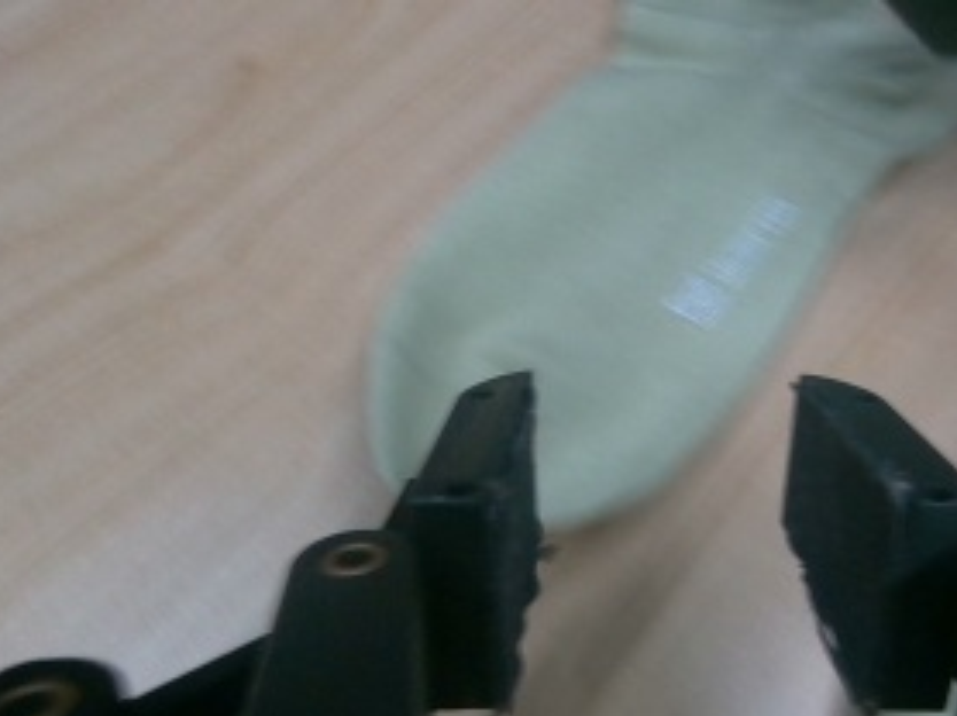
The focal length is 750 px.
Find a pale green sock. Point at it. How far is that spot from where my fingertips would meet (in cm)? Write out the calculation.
Where the fingertips would meet: pixel (663, 456), depth ≈ 11.2 cm
Pale green sock: pixel (614, 270), depth ≈ 17.4 cm
Ahead = object depth − fingertip depth = 17.4 − 11.2 = 6.2 cm
Right of the fingertips ≈ -0.5 cm
Down from the fingertips ≈ -4.0 cm
Distance = √(ahead² + right² + down²) = √(6.2² + (-0.5)² + (-4.0)²) = 7.4 cm
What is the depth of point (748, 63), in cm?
20.6
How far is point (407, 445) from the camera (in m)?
0.152
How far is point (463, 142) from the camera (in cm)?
18.7
